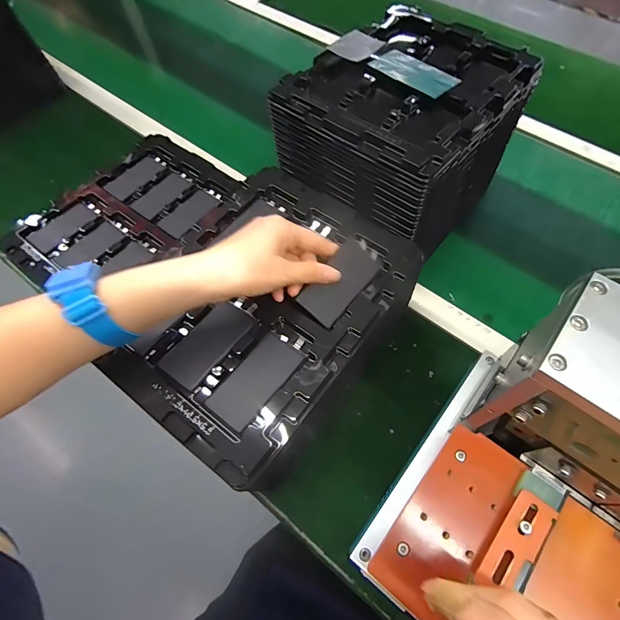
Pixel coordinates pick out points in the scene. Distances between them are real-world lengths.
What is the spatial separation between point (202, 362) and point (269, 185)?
8.33 inches

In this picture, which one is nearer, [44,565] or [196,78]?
[44,565]

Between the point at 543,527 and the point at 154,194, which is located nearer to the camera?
the point at 543,527

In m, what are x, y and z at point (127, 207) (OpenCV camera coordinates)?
(-0.253, -0.142, 0.533)

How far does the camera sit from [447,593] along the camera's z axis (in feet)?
0.56

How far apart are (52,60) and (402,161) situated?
81.2 centimetres

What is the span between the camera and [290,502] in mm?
371

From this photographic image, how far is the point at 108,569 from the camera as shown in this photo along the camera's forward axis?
48.9cm

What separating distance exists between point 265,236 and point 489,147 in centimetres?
36.9

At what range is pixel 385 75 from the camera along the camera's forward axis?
420 millimetres

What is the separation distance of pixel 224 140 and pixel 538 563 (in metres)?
2.06

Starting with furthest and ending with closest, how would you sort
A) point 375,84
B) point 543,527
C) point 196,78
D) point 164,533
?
point 196,78, point 164,533, point 375,84, point 543,527

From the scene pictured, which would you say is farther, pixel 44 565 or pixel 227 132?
pixel 227 132

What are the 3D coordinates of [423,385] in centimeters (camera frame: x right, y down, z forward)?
(14.3, 9.5, 41.7)

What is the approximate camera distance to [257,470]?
0.27m

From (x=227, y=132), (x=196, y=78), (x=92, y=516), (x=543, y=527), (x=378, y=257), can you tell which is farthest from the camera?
(x=227, y=132)

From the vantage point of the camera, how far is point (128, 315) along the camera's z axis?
26.3cm

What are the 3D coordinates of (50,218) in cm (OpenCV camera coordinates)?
(-35.1, -12.3, 52.8)

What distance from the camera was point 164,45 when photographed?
148.2 cm

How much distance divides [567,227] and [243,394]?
567 millimetres

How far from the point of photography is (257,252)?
0.28 meters

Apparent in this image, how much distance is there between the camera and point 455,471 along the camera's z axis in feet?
0.88

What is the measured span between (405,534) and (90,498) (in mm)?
429
